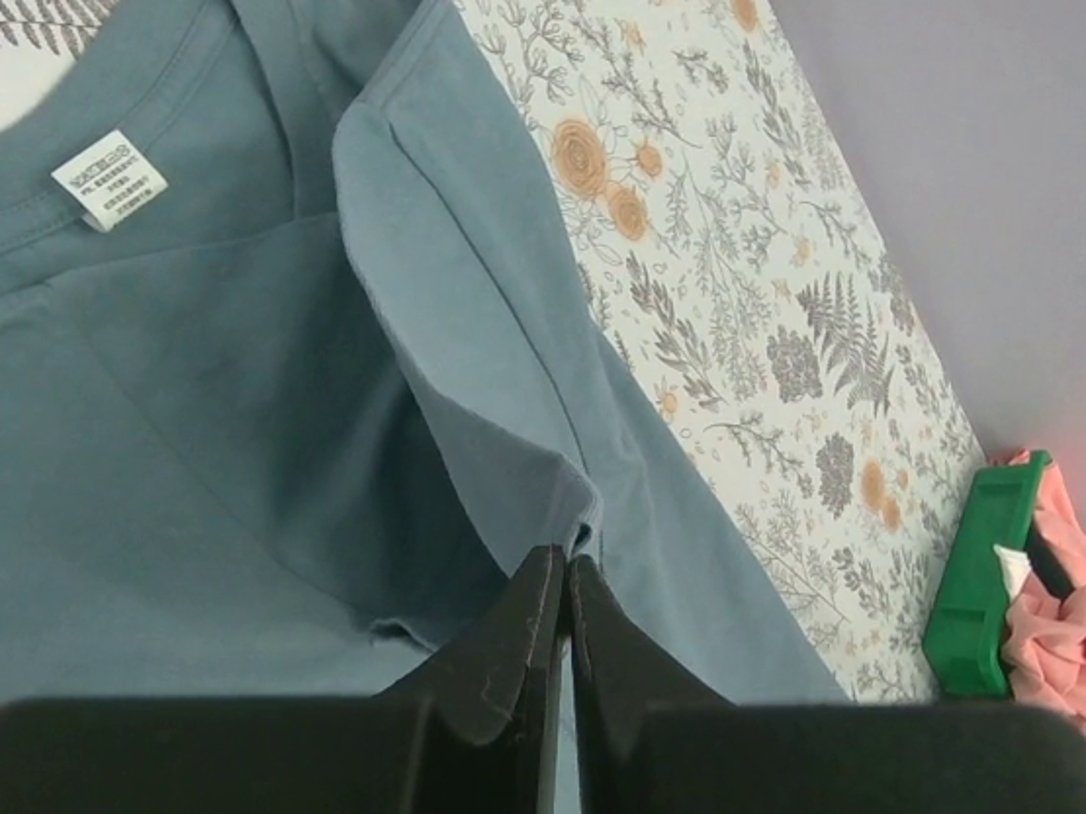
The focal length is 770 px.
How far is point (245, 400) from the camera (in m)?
0.263
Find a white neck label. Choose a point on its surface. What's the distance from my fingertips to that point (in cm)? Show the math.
Where the fingertips would meet: at (560, 567), depth ≈ 14.9 cm
White neck label: at (110, 179), depth ≈ 22.9 cm
Forward = object depth − fingertip depth = 22.9 − 14.9 = 8.0 cm
Right of the fingertips ≈ -13.7 cm
Down from the fingertips ≈ -10.7 cm
Total distance = √(forward² + right² + down²) = √(8.0² + (-13.7)² + (-10.7)²) = 19.1 cm
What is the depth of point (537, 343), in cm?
32.1
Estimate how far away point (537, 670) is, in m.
0.087
